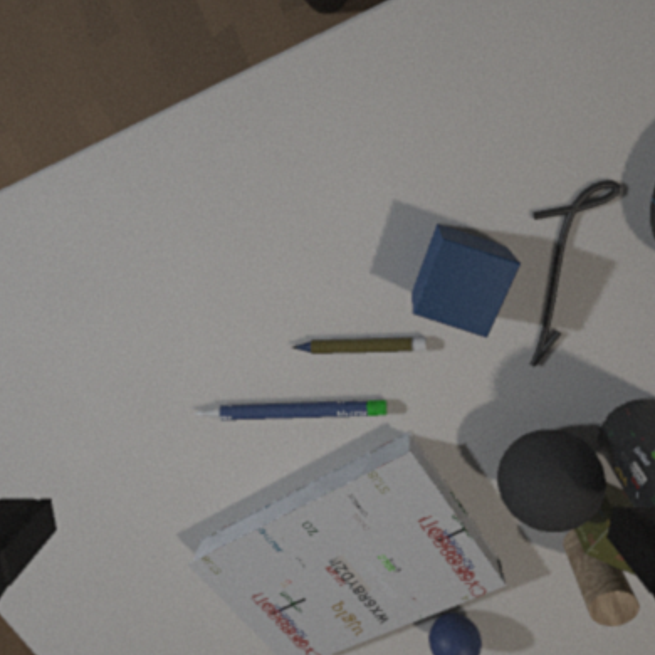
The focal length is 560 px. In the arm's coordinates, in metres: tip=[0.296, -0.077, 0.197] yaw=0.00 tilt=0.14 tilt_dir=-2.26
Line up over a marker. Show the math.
Marker: at (298, 410)
Going straight down, the gripper lands at: (380, 229)
Offset right in the picture ≈ -0.050 m
Offset up in the picture ≈ -0.122 m
Picture right, in the arm's axes = (cos(yaw), sin(yaw)) = (cos(0.00), sin(0.00)) = (1.000, 0.000)
Picture up, in the arm's axes = (-sin(yaw), cos(yaw)) = (0.000, 1.000)
Move = offset right · picture right + offset up · picture up = -0.050 · (1.000, 0.000) + (-0.122) · (0.000, 1.000) = (-0.050, -0.122) m
Target = tip + move = (0.296, -0.077) + (-0.050, -0.122) = (0.246, -0.199) m
Distance to move = √((-0.050)² + (-0.122)²) = 0.132 m
Already lined up (within 0.02 m)? 0.132 ≥ 0.02, so no
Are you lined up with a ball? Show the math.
Ball: at (551, 481)
Going straight down, the gripper lands at: (380, 229)
Offset right in the picture ≈ 0.110 m
Offset up in the picture ≈ -0.132 m
Picture right, in the arm's axes = (cos(yaw), sin(yaw)) = (cos(0.00), sin(0.00)) = (1.000, 0.000)
Picture up, in the arm's axes = (-sin(yaw), cos(yaw)) = (0.000, 1.000)
Move = offset right · picture right + offset up · picture up = 0.110 · (1.000, 0.000) + (-0.132) · (0.000, 1.000) = (0.110, -0.132) m
Target = tip + move = (0.296, -0.077) + (0.110, -0.132) = (0.406, -0.209) m
Distance to move = √(0.110² + (-0.132)²) = 0.172 m
Lined up (within 0.02 m)? 0.172 ≥ 0.02, so no
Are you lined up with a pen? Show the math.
Pen: at (363, 345)
Going straight down, the gripper lands at: (380, 229)
Offset right in the picture ≈ -0.007 m
Offset up in the picture ≈ -0.071 m
Picture right, in the arm's axes = (cos(yaw), sin(yaw)) = (cos(0.00), sin(0.00)) = (1.000, 0.000)
Picture up, in the arm's axes = (-sin(yaw), cos(yaw)) = (0.000, 1.000)
Move = offset right · picture right + offset up · picture up = -0.007 · (1.000, 0.000) + (-0.071) · (0.000, 1.000) = (-0.007, -0.071) m
Target = tip + move = (0.296, -0.077) + (-0.007, -0.071) = (0.289, -0.148) m
Distance to move = √((-0.007)² + (-0.071)²) = 0.071 m
Lined up (within 0.02 m)? 0.071 ≥ 0.02, so no
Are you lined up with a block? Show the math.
Block: at (464, 281)
Going straight down, the gripper lands at: (380, 229)
Offset right in the picture ≈ 0.047 m
Offset up in the picture ≈ -0.018 m
Picture right, in the arm's axes = (cos(yaw), sin(yaw)) = (cos(0.00), sin(0.00)) = (1.000, 0.000)
Picture up, in the arm's axes = (-sin(yaw), cos(yaw)) = (0.000, 1.000)
Move = offset right · picture right + offset up · picture up = 0.047 · (1.000, 0.000) + (-0.018) · (0.000, 1.000) = (0.047, -0.018) m
Target = tip + move = (0.296, -0.077) + (0.047, -0.018) = (0.343, -0.095) m
Distance to move = √(0.047² + (-0.018)²) = 0.050 m
Lined up (within 0.02 m)? 0.050 ≥ 0.02, so no
